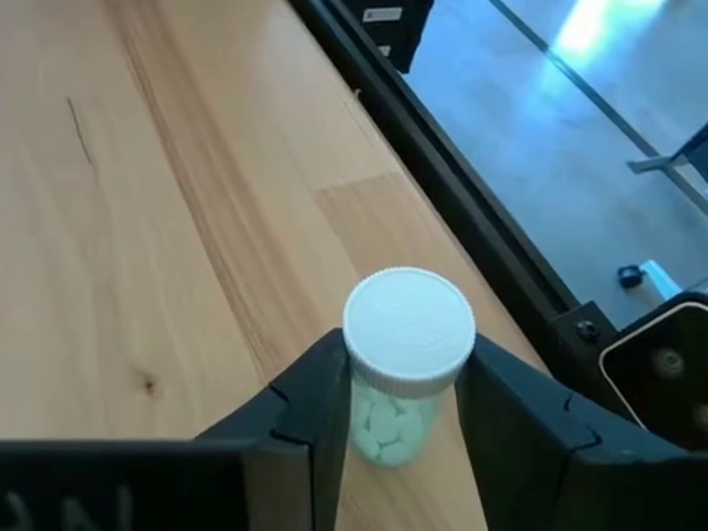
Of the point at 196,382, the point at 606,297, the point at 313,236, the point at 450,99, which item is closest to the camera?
the point at 196,382

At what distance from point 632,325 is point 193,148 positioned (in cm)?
17.2

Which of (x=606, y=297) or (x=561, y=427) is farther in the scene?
(x=606, y=297)

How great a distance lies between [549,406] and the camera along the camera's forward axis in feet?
0.224

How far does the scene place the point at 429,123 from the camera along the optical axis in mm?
232

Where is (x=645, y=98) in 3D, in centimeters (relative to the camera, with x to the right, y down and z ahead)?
(120.3, -69.2, 193.8)

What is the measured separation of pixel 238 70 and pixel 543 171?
1.446 meters

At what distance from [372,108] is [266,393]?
198 millimetres

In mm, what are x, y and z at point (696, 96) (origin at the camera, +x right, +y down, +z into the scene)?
(1493, -736, 2035)

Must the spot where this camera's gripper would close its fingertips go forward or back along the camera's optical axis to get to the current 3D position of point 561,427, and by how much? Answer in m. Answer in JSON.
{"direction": "back", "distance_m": 0.047}

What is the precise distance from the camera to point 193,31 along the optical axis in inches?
9.42

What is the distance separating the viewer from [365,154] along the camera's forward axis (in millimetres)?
215

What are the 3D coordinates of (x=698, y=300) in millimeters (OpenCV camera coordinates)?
(97, 10, 131)

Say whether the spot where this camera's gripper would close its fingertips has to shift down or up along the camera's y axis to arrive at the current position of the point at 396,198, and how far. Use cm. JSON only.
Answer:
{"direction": "up", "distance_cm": 4.9}

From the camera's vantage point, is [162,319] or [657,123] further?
[657,123]

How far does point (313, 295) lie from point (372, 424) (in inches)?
2.43

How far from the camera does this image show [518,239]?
0.199m

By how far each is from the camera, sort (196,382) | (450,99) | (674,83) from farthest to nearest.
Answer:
(674,83) → (450,99) → (196,382)

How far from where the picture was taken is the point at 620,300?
1210 mm

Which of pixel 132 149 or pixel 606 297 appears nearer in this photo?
pixel 132 149

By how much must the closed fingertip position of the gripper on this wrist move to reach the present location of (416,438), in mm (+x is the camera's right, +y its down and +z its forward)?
(4, 24, 12)

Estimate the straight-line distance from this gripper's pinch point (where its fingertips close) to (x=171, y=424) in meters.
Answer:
0.071

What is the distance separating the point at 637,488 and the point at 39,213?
180 mm

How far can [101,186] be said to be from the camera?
17.2cm

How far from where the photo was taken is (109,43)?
0.719 ft

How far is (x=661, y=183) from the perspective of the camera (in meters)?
1.590

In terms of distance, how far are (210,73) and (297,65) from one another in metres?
0.044
